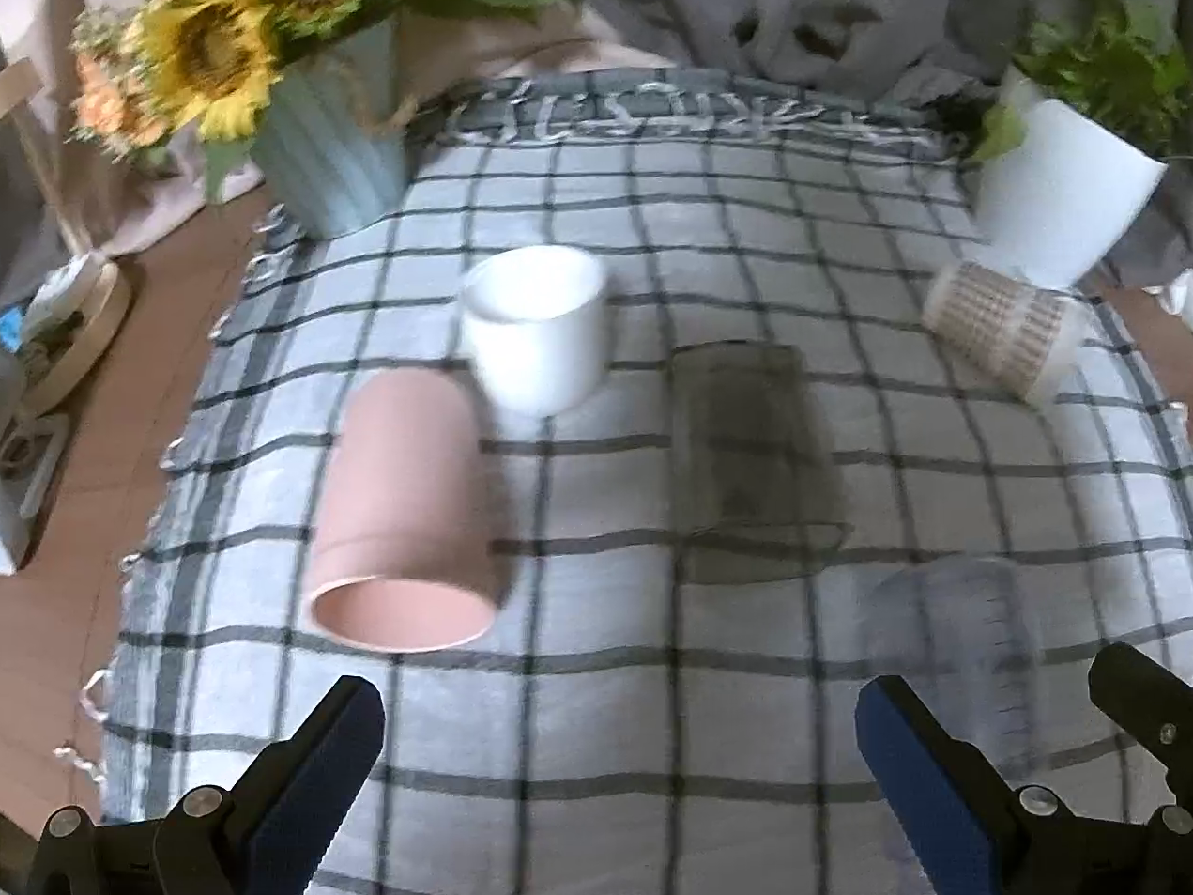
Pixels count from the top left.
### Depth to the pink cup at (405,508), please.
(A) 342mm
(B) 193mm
(B)

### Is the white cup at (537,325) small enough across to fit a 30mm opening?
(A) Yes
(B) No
(B)

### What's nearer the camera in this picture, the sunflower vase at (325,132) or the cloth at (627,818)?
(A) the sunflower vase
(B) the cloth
(B)

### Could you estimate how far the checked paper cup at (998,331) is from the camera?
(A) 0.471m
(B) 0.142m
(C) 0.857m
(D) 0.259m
(D)

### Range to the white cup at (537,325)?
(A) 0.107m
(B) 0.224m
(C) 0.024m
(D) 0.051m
(B)

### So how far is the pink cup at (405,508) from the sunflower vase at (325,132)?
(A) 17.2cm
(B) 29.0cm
(B)

